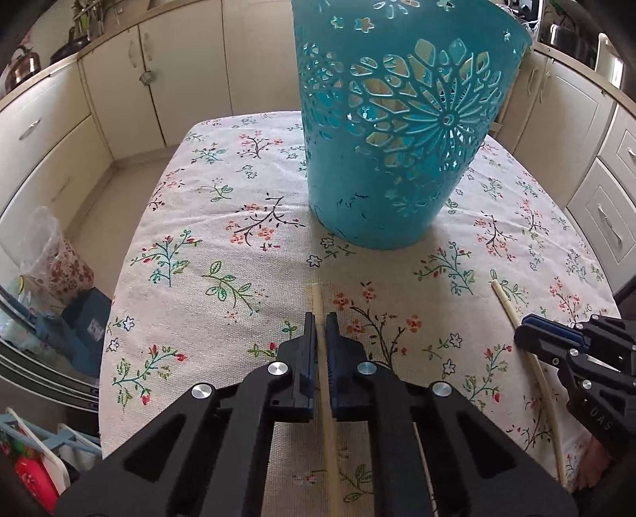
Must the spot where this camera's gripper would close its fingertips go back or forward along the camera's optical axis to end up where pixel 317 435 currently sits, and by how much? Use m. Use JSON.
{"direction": "back", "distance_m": 0.036}

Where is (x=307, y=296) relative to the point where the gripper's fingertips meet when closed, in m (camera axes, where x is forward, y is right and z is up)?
(0.011, -0.005, 0.013)

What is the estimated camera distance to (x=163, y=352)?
11.2 centimetres

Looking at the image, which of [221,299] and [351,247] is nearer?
[221,299]

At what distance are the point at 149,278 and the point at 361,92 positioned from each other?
165mm

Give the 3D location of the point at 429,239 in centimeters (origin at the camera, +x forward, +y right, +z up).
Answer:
(17.2, 8.7, 1.4)

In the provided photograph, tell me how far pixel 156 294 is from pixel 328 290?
0.111 m

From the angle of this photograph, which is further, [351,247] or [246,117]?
[246,117]

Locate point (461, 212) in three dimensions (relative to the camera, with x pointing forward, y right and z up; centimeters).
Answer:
(19.2, 13.3, 4.2)

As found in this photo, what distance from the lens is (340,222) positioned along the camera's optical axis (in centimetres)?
15.6

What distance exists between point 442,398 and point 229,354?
0.337 ft

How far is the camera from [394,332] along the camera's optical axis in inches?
5.09

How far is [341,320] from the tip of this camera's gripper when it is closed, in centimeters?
1.5

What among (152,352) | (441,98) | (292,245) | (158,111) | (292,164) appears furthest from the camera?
(158,111)

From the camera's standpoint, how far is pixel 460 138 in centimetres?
8.9

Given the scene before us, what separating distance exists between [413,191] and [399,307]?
6.8 centimetres

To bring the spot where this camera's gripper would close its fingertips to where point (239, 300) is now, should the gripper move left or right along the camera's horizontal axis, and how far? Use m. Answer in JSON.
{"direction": "left", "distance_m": 0.045}

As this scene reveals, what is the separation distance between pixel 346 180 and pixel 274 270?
2.72 inches

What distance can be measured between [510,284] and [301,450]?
186 mm

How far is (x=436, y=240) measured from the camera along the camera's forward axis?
172 millimetres

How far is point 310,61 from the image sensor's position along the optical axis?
8.6cm

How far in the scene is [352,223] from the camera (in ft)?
0.494

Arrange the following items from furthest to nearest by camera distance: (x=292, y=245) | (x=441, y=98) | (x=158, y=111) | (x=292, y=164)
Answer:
(x=158, y=111)
(x=292, y=164)
(x=292, y=245)
(x=441, y=98)

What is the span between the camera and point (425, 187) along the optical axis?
116 mm

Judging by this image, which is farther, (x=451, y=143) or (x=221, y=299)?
(x=221, y=299)

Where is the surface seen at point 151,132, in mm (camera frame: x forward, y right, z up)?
(859, -787, 601)

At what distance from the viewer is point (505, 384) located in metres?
0.104
